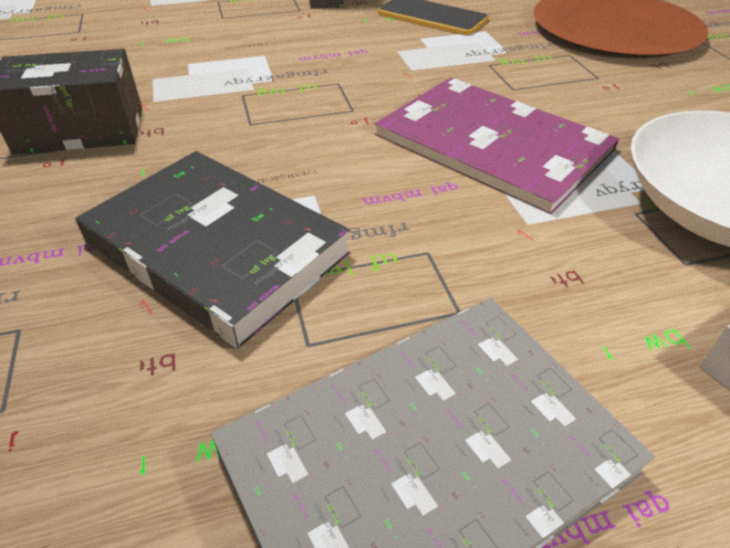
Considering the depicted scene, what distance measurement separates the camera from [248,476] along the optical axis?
1.008 feet

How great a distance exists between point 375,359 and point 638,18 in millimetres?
737

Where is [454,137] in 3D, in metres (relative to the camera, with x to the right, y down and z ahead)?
(0.091, -0.137, 0.568)

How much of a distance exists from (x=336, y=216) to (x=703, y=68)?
21.50 inches

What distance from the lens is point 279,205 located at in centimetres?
46.9

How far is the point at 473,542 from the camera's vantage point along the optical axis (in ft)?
0.93

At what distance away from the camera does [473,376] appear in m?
0.35

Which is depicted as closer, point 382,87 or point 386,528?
point 386,528

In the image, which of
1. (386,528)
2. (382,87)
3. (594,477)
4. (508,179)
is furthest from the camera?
(382,87)

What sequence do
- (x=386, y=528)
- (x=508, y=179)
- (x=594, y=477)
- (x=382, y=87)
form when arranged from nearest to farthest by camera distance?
(x=386, y=528) → (x=594, y=477) → (x=508, y=179) → (x=382, y=87)

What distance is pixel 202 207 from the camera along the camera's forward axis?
466mm

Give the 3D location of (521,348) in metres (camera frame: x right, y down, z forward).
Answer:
(0.103, 0.049, 0.371)

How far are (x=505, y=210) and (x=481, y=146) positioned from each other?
0.09 metres

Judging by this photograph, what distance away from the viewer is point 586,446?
0.32 metres

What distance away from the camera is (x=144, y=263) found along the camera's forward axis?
0.42m

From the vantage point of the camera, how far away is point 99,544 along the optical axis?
0.987ft

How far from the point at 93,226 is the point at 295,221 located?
160mm

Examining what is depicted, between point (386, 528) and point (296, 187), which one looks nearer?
point (386, 528)

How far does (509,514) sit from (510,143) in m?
0.38

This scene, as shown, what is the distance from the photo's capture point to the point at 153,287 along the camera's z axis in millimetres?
430

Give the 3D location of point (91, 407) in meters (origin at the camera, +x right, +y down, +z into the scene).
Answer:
(-0.174, 0.085, 0.360)

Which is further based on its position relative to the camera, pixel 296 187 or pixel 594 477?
pixel 296 187

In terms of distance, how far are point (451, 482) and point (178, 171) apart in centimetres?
35.5
